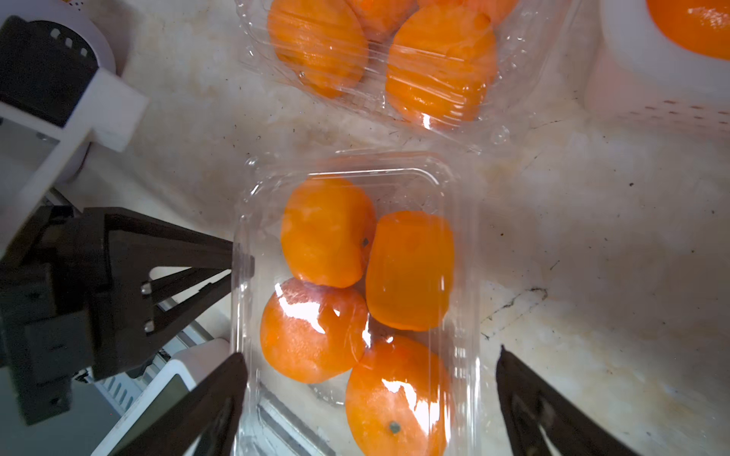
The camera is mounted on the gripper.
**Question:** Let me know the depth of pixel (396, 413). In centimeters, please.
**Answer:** roughly 15.6 cm

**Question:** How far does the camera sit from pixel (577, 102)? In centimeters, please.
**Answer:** roughly 19.1 cm

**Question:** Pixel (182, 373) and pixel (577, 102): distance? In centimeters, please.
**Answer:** roughly 36.8 cm

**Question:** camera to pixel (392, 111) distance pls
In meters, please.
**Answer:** roughly 0.225 m

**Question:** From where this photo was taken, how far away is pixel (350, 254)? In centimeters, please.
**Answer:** roughly 16.4 cm

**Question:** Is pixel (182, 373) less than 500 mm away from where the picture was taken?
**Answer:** yep

